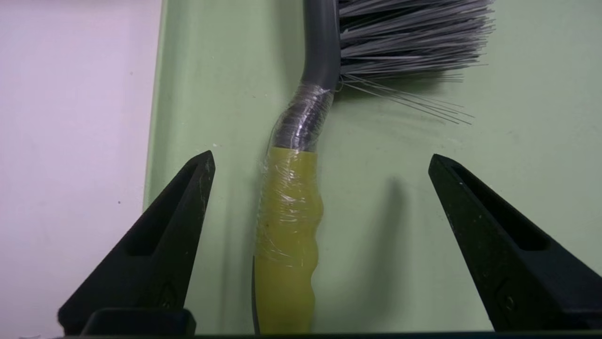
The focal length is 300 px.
Does the yellow-green handle located at (288,244) fall at a range of less than 0.094 metres from the camera?
(A) No
(B) Yes

A

camera to the point at (287,113) distance pls
(A) 0.074 metres
(B) 0.131 metres

B

Which object lies further away from the lens, the point at (147,269) or the point at (304,111)?
(A) the point at (304,111)
(B) the point at (147,269)

A

Compare the depth of the point at (248,18) and the point at (278,208). Which is farther?
(A) the point at (248,18)
(B) the point at (278,208)

A

Need to know if the point at (390,45) is further from the camera than the point at (97,238).
(A) No
(B) Yes

A

Taking depth into account, what's the distance between the yellow-green handle located at (288,244) and the point at (147,269)?
(A) 0.030 metres
(B) 0.014 metres
(C) 0.007 metres
(D) 0.065 metres

D

Measure how far the point at (248,18) and the point at (287,113) are from each other.
(A) 0.126 metres
(B) 0.066 metres
(C) 0.034 metres

B

